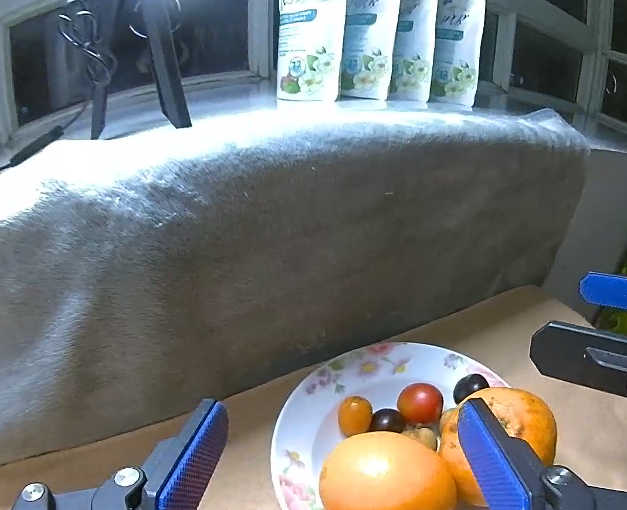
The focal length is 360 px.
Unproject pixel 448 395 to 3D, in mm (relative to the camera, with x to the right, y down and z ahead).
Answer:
(99, 102, 237)

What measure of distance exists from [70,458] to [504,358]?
366mm

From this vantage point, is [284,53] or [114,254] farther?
[284,53]

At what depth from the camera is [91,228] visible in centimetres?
15.2

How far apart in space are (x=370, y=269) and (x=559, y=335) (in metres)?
0.16

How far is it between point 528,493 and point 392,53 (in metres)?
0.40

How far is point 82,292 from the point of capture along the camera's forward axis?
0.16 m

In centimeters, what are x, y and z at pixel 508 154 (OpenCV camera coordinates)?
(15.0, -8.4, 24.8)

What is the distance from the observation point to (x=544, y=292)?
35.3 centimetres

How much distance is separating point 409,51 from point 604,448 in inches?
17.74

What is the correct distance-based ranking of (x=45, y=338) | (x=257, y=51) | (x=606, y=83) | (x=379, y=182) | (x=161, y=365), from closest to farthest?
(x=45, y=338)
(x=161, y=365)
(x=379, y=182)
(x=257, y=51)
(x=606, y=83)

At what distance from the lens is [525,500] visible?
55 mm

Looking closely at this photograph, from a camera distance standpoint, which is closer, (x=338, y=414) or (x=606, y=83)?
(x=338, y=414)

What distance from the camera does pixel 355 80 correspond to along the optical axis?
375 mm

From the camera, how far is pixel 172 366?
0.651ft

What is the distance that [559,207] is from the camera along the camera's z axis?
1.010ft

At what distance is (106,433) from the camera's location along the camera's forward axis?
0.645 ft

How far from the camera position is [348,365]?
253 mm

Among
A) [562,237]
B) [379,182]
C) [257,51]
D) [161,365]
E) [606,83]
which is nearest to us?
[161,365]

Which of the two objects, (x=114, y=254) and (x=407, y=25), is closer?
(x=114, y=254)

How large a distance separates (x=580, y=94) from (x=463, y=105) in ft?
5.17

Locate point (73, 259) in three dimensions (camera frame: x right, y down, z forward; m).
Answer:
(-0.121, -0.002, 0.152)

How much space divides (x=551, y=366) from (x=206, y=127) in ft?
0.65
